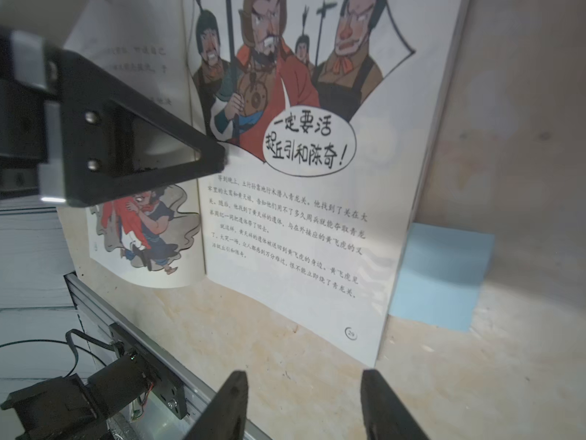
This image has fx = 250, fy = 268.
To aim at the used sticky note at 443,274, where should the TCP go, across and up or down? (in mm) Just the number. Count right and up as positive. [68, 15]
What distance separates the used sticky note at 443,274 from the camera? (in mm) Just the number. 122
